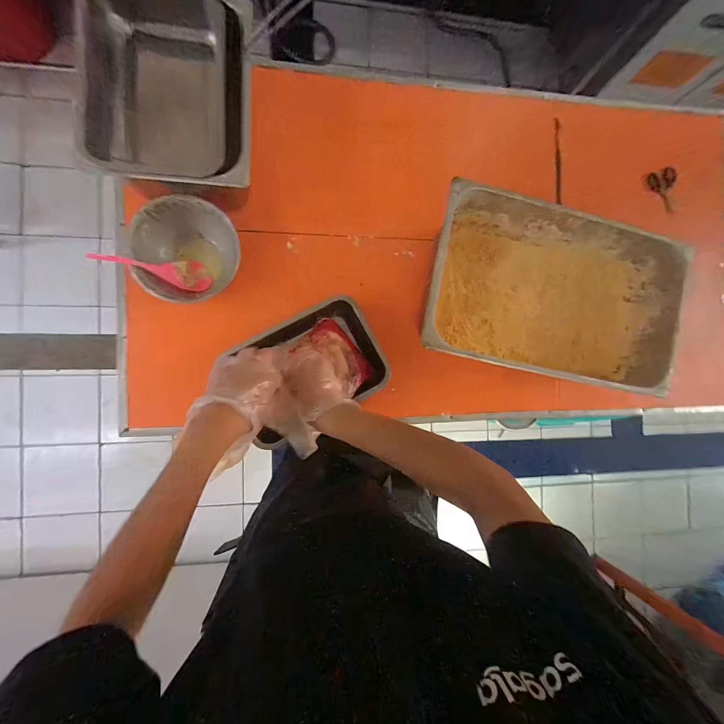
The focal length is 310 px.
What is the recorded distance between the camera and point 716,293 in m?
1.009

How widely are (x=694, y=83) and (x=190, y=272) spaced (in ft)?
6.500

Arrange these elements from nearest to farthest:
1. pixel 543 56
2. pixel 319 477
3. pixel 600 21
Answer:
pixel 319 477 < pixel 600 21 < pixel 543 56

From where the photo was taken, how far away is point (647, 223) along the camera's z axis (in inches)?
34.48

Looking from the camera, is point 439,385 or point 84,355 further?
point 84,355

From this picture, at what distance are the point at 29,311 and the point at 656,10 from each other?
2670 mm

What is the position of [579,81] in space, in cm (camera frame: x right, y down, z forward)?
(94.0, -121.1, 133.2)

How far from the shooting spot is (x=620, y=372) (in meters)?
0.690

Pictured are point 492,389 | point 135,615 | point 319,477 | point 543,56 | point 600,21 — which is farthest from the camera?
point 543,56

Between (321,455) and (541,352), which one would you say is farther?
(541,352)

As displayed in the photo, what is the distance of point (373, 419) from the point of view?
1.475 ft

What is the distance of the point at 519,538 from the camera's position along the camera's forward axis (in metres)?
0.312

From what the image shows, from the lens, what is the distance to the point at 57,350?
1.352 metres

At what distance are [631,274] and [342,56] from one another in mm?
1650

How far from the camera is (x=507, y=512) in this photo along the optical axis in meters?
0.350

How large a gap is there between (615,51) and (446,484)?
5.963ft

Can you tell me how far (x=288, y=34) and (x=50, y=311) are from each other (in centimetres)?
163.8

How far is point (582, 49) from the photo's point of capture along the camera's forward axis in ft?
4.182

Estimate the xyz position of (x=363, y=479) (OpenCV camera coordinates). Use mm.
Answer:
(2, 193, 509)

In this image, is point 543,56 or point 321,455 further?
point 543,56

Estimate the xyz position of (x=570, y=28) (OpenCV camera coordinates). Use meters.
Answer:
(0.845, -1.348, 1.248)

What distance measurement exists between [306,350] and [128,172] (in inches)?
16.95

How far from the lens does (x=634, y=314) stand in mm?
706
